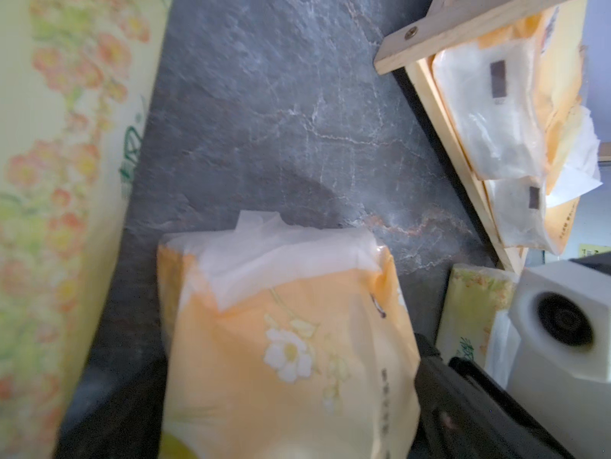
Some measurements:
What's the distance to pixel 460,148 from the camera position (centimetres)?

18 cm

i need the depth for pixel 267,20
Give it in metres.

0.11 m

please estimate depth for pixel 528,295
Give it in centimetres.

12 cm

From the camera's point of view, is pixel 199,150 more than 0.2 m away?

No

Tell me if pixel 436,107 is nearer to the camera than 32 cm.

Yes

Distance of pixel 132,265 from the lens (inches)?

3 in

